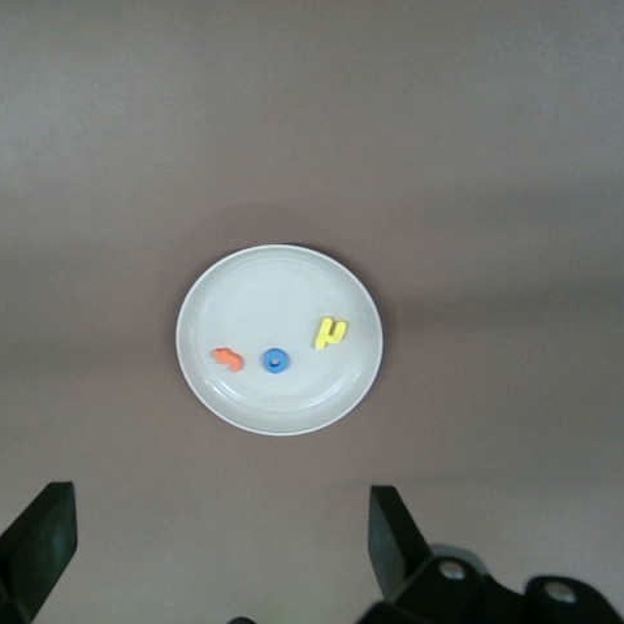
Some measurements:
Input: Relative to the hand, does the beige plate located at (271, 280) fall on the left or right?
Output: Right
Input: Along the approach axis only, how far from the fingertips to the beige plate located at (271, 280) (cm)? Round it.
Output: 33 cm
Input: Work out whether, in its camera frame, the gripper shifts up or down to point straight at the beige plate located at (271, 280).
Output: Up
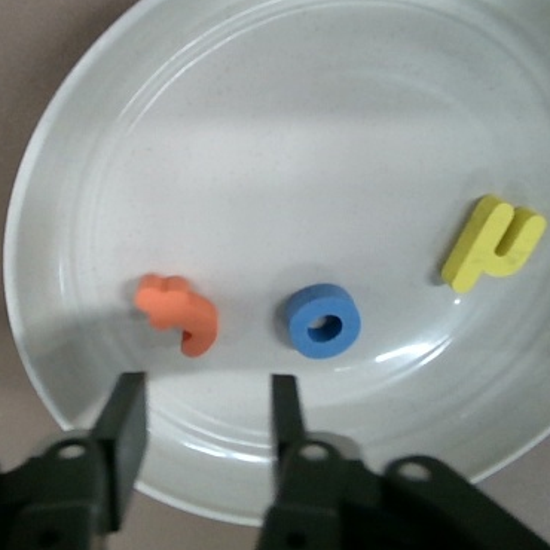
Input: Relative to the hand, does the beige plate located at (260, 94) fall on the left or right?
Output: Right
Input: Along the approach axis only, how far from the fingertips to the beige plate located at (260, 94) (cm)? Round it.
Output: 1 cm
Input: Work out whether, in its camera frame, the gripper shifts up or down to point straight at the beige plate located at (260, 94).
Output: Up
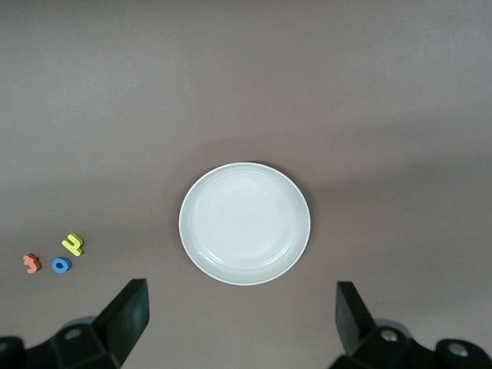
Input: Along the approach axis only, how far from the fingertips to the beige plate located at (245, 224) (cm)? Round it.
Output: 34 cm
